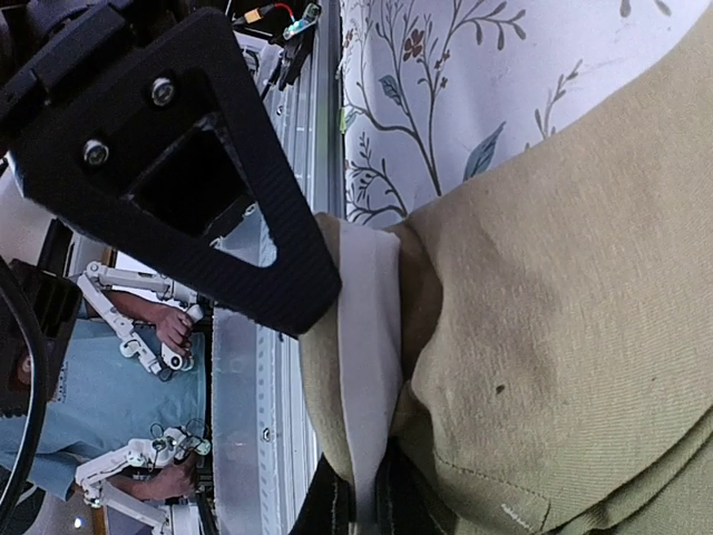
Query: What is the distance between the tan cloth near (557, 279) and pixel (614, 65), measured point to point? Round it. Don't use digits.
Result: Five centimetres
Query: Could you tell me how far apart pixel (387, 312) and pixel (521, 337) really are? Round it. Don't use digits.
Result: Three centimetres
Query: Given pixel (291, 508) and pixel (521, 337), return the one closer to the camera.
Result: Pixel (521, 337)
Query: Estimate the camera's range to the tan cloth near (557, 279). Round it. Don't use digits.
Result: Six centimetres
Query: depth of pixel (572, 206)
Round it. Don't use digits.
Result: Six centimetres
